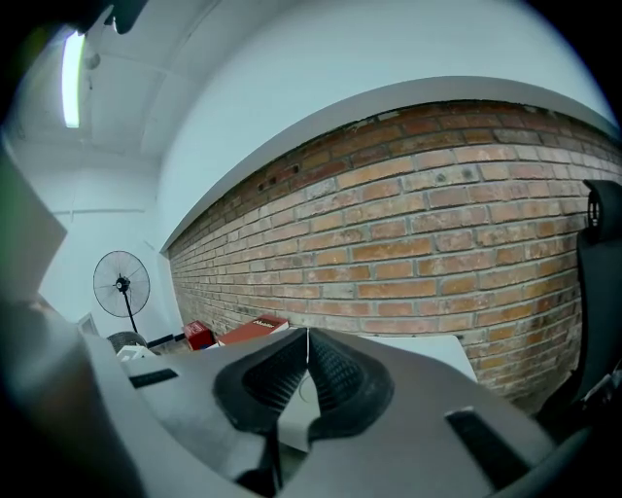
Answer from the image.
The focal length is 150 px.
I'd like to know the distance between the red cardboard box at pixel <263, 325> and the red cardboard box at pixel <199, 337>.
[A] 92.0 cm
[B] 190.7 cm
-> [A] 92.0 cm
